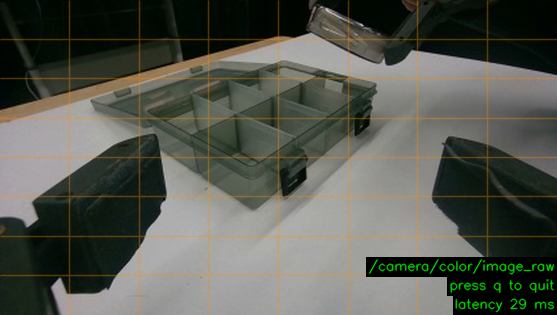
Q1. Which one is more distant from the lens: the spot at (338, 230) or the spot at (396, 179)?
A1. the spot at (396, 179)

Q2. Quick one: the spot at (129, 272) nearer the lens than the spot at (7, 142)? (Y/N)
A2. Y

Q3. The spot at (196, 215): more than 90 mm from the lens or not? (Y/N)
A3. Y

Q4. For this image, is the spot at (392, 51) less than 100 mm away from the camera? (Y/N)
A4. N

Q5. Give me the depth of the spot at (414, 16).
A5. about 182 mm

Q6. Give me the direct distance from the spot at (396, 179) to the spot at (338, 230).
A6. about 81 mm

